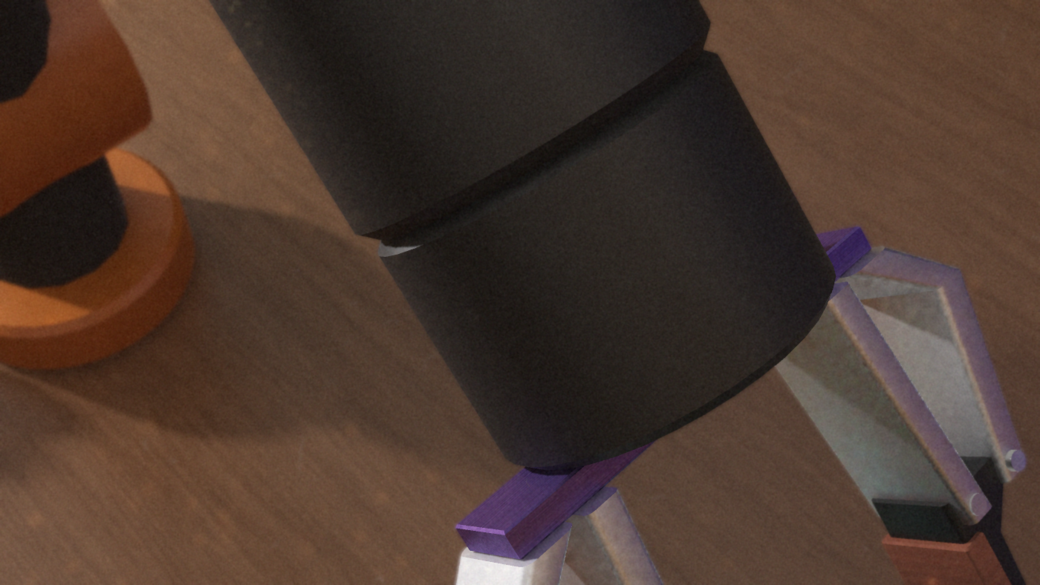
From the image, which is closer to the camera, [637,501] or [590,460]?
[590,460]

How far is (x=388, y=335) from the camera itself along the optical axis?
0.659 metres

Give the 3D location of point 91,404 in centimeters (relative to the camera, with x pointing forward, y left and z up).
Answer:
(63.9, 21.1, -5.5)

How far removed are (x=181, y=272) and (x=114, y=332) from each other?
0.158 ft

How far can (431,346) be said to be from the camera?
0.655 m

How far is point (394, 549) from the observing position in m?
0.588

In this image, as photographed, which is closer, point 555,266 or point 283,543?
point 555,266

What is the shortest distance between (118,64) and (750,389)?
331 mm

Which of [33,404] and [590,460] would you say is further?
[33,404]

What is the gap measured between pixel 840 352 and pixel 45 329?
18.55 inches

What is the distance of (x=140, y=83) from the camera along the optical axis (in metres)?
0.579

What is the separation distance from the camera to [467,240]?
20.8 centimetres

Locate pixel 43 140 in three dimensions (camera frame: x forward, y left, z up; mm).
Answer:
(559, 206, 66)

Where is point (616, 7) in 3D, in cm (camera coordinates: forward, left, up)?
(20.1, -1.5, 4.4)

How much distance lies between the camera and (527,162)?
201mm

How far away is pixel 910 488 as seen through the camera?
0.269m

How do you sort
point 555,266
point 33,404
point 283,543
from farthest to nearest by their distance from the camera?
point 33,404 > point 283,543 > point 555,266

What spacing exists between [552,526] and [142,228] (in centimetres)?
48.9

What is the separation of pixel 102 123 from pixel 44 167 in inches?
1.25

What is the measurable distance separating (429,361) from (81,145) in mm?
194

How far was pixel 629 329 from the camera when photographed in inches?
8.15

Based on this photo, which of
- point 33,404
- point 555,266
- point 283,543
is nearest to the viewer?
point 555,266

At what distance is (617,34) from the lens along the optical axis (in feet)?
0.659
